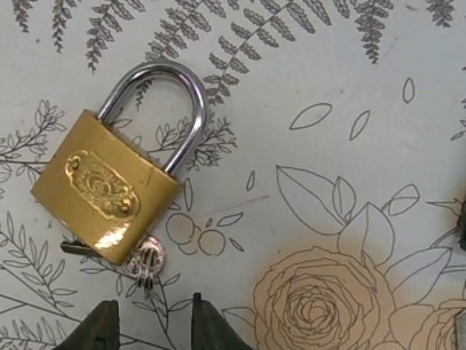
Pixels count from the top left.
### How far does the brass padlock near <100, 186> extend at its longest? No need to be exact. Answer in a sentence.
The longest measurement of the brass padlock near <100, 186> is around 2 inches.

